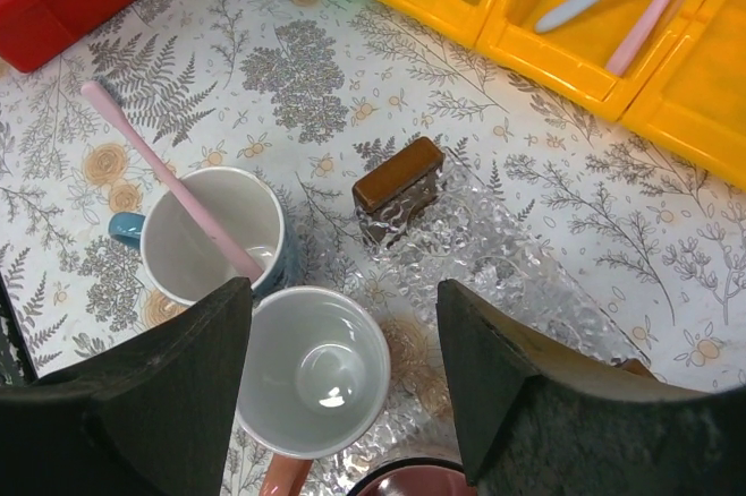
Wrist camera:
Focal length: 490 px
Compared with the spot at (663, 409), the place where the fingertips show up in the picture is higher.
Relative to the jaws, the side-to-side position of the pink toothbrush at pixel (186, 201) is 91 mm left.
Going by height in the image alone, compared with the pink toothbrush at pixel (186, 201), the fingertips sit lower.
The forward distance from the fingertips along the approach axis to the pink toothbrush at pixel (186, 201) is 112 mm.
